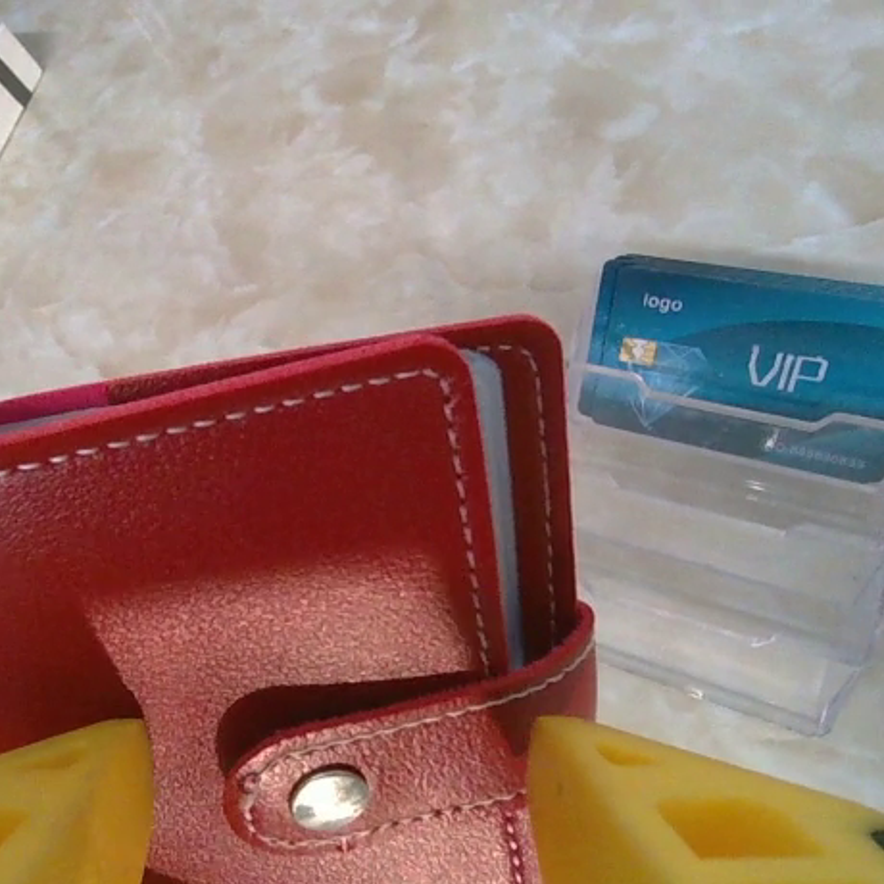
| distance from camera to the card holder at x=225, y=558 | 0.084 m. |
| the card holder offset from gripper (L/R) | Left 0.013 m. |
